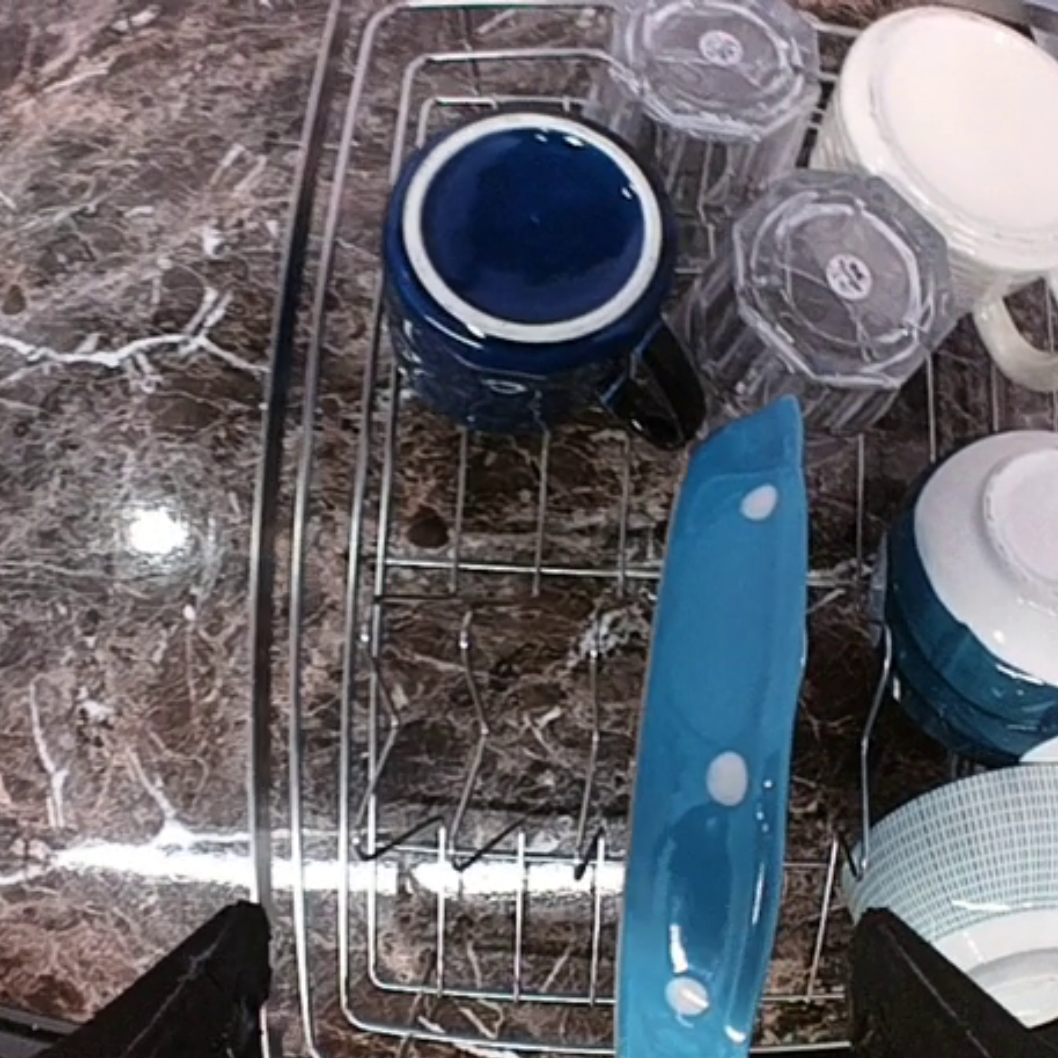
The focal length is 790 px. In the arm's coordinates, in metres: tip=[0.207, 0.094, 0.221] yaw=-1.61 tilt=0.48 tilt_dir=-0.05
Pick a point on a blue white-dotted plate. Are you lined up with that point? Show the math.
Blue white-dotted plate: pixel (702, 892)
Going straight down, the gripper lands at: (556, 710)
Error right in the picture ≈ 0.022 m
Error up in the picture ≈ 0.002 m
Picture right, in the arm's axes = (cos(yaw), sin(yaw)) = (cos(-1.61), sin(-1.61)) = (-0.039, -0.999)
Picture up, in the arm's axes = (-sin(yaw), cos(yaw)) = (0.999, -0.039)
Move = error right * picture right + error up * picture up = 0.022 * (-0.039, -0.999) + 0.002 * (0.999, -0.039) = (0.001, -0.022) m
New position = tip + move = (0.207, 0.094) + (0.001, -0.022) = (0.208, 0.072) m
Distance to move = sqrt(0.001^2 + (-0.022)^2) = 0.022 m
Lined up (within 0.02 m)? 0.022 >= 0.02, so no
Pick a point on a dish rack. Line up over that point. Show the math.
Dish rack: pixel (454, 677)
Going straight down, the gripper lands at: (556, 710)
Error right in the picture ≈ -0.041 m
Error up in the picture ≈ 0.012 m
Picture right, in the arm's axes = (cos(yaw), sin(yaw)) = (cos(-1.61), sin(-1.61)) = (-0.039, -0.999)
Picture up, in the arm's axes = (-sin(yaw), cos(yaw)) = (0.999, -0.039)
Move = error right * picture right + error up * picture up = -0.041 * (-0.039, -0.999) + 0.012 * (0.999, -0.039) = (0.014, 0.040) m
New position = tip + move = (0.207, 0.094) + (0.014, 0.040) = (0.221, 0.134) m
Distance to move = sqrt(0.014^2 + 0.040^2) = 0.042 m
Lined up already (within 0.02 m)? 0.042 >= 0.02, so no
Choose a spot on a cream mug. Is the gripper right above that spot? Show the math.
Cream mug: pixel (954, 109)
Going straight down, the gripper lands at: (556, 710)
Error right in the picture ≈ 0.125 m
Error up in the picture ≈ 0.193 m
Picture right, in the arm's axes = (cos(yaw), sin(yaw)) = (cos(-1.61), sin(-1.61)) = (-0.039, -0.999)
Picture up, in the arm's axes = (-sin(yaw), cos(yaw)) = (0.999, -0.039)
Move = error right * picture right + error up * picture up = 0.125 * (-0.039, -0.999) + 0.193 * (0.999, -0.039) = (0.188, -0.132) m
New position = tip + move = (0.207, 0.094) + (0.188, -0.132) = (0.395, -0.038) m
Distance to move = sqrt(0.188^2 + (-0.132)^2) = 0.230 m
Lined up (within 0.02 m)? 0.230 >= 0.02, so no
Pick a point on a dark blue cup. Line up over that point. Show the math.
Dark blue cup: pixel (526, 241)
Going straight down, the gripper lands at: (556, 710)
Error right in the picture ≈ -0.007 m
Error up in the picture ≈ 0.140 m
Picture right, in the arm's axes = (cos(yaw), sin(yaw)) = (cos(-1.61), sin(-1.61)) = (-0.039, -0.999)
Picture up, in the arm's axes = (-sin(yaw), cos(yaw)) = (0.999, -0.039)
Move = error right * picture right + error up * picture up = -0.007 * (-0.039, -0.999) + 0.140 * (0.999, -0.039) = (0.140, 0.002) m
New position = tip + move = (0.207, 0.094) + (0.140, 0.002) = (0.347, 0.096) m
Distance to move = sqrt(0.140^2 + 0.002^2) = 0.140 m
Lined up already (within 0.02 m)? 0.140 >= 0.02, so no
